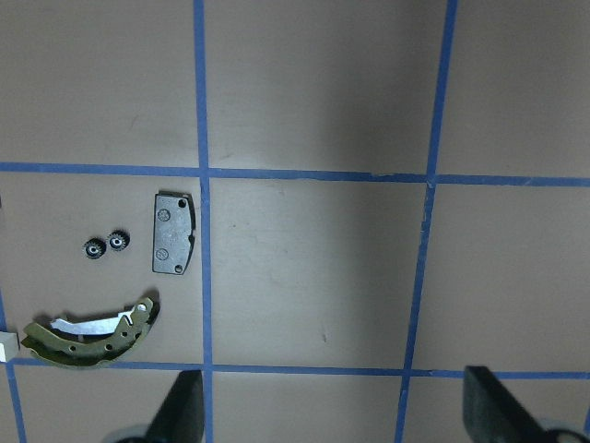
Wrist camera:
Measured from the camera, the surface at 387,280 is 49 cm away.
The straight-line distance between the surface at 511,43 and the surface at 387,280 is 27 cm.
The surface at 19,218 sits 46 cm from the camera.
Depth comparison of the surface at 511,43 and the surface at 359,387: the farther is the surface at 359,387.
